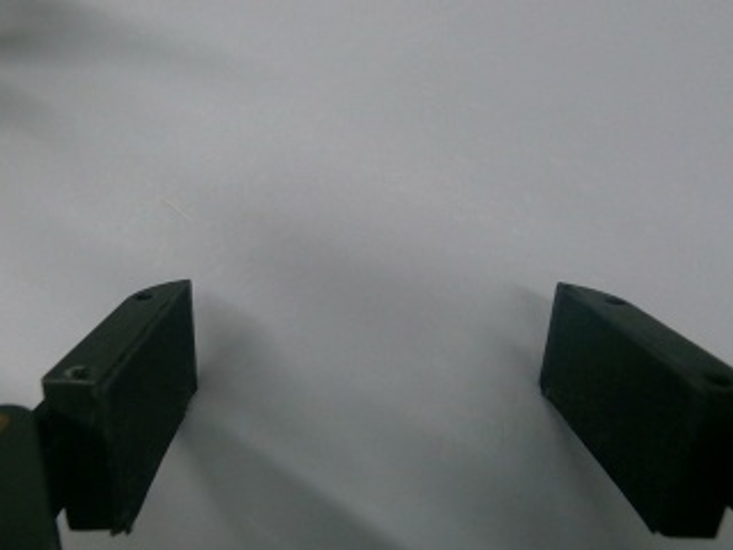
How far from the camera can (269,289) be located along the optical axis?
0.367 feet

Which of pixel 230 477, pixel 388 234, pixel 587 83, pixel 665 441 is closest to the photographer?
pixel 665 441

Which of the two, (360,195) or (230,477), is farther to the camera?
(360,195)

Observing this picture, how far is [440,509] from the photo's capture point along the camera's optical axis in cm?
9.2

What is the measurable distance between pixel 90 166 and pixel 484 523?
12.4cm

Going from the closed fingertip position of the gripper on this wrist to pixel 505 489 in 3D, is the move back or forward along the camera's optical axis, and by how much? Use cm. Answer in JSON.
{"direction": "back", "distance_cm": 1.7}

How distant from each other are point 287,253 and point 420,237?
0.032 metres

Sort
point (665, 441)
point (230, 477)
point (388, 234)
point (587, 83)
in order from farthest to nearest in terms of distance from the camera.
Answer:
point (587, 83) → point (388, 234) → point (230, 477) → point (665, 441)

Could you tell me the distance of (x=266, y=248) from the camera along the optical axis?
4.62 inches

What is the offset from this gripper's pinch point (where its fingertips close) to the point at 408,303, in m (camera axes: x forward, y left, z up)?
(0.000, -0.011, 0.000)

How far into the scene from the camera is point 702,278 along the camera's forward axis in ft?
0.401

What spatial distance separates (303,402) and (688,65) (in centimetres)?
15.5

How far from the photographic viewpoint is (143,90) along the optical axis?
0.461ft

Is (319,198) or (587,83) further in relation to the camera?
(587,83)

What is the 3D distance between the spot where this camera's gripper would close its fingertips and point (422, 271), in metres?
0.017

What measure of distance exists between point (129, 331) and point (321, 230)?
6.1cm

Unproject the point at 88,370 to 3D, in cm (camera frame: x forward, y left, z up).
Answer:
(5.8, 3.4, -1.2)

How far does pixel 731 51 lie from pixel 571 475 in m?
0.148

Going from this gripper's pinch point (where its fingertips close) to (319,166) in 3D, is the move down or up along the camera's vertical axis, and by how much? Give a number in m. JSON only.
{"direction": "up", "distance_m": 0.035}

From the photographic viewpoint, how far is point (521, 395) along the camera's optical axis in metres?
0.105

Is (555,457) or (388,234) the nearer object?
(555,457)

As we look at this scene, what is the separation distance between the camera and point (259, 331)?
0.350ft

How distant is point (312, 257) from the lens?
11.7 centimetres

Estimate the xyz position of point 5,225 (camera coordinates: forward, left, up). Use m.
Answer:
(0.115, 0.089, 0.012)

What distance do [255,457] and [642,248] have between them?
4.00 inches

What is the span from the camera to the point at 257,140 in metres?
0.134

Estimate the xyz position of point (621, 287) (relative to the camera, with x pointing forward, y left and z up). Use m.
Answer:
(0.119, -0.058, -0.003)
